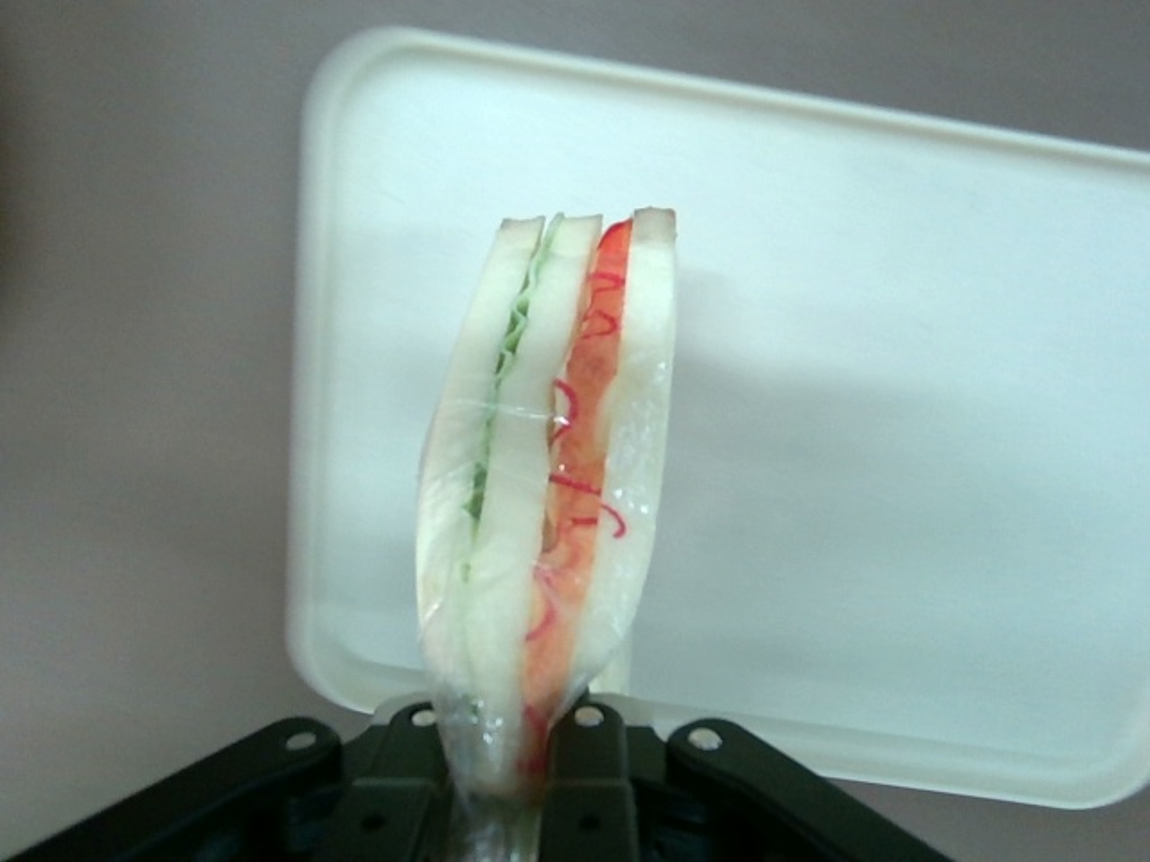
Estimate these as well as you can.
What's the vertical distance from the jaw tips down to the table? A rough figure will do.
12 centimeters
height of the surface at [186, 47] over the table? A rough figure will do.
0 centimeters
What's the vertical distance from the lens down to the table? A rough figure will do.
26 centimeters
